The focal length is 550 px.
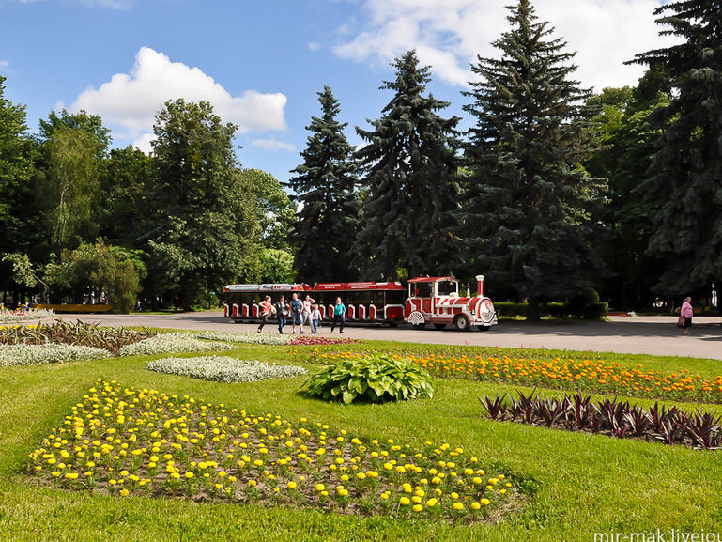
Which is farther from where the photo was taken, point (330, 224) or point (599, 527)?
point (330, 224)

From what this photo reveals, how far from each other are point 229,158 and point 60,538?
5067cm

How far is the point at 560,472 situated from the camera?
191 inches

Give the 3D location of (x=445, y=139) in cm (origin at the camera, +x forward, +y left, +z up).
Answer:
(3511, -545, 847)

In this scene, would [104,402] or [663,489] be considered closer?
[663,489]

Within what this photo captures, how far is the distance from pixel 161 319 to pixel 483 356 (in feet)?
95.7

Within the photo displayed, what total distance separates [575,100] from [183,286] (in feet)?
124

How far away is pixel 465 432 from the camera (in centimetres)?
618

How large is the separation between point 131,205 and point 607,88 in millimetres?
49956

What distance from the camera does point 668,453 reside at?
17.3 feet

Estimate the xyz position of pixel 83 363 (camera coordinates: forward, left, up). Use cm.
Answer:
(1250, 618, -207)

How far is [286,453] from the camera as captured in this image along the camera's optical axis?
5685mm

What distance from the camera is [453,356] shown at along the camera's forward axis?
13.7 m

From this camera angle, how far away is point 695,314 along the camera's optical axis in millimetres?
46003

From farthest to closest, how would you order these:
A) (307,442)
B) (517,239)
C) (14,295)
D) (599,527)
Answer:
(14,295)
(517,239)
(307,442)
(599,527)

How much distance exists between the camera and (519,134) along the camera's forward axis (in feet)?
101

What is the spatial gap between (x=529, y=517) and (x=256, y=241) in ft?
185

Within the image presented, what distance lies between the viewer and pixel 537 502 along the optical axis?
14.1 feet

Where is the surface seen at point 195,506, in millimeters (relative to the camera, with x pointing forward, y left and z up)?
(4343, 1284, -1836)

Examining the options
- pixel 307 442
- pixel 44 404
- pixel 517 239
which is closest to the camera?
pixel 307 442

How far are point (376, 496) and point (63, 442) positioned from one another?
11.7 feet

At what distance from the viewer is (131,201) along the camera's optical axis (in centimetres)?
5872
